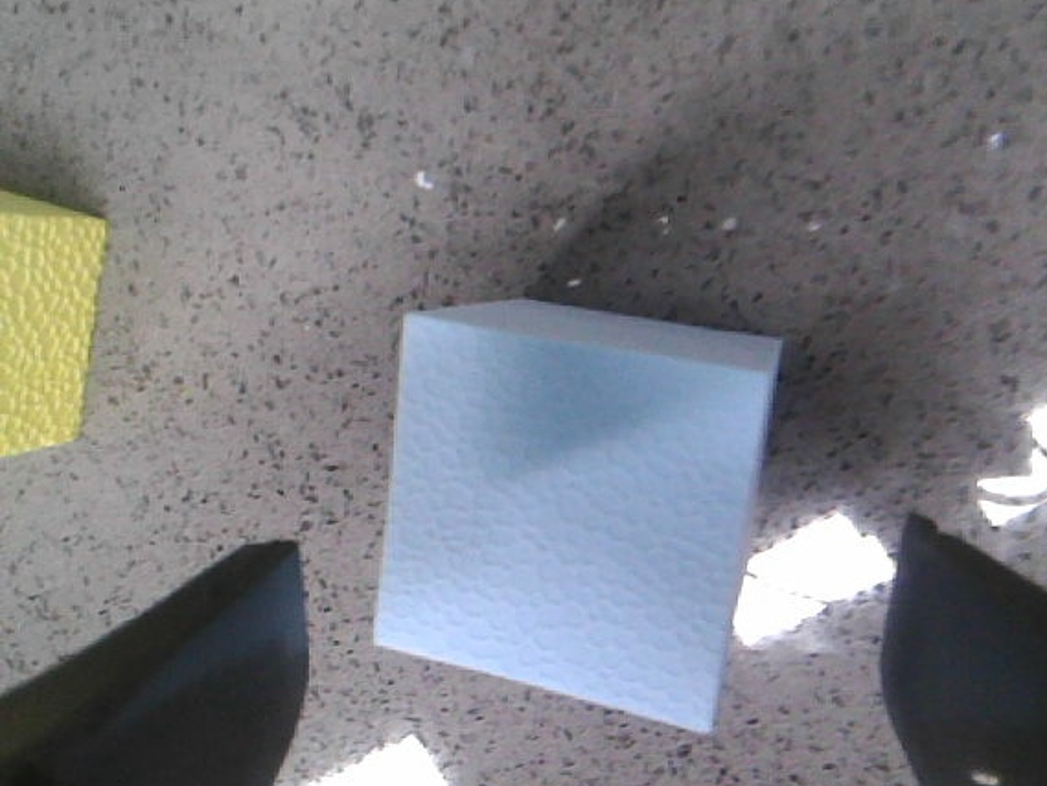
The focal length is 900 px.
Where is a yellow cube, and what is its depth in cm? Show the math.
Position in the image: (41, 319)
Edge pixels: (54, 205), (54, 444)
Size in the image = 444 − 205 = 239 px
True size ≈ 6.1 cm
Depth = focal length × true size ÷ size in the image = 900 × 6.1 ÷ 239 = 23.0 cm
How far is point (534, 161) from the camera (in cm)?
20.2
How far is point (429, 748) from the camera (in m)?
0.227
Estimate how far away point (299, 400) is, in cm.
22.4
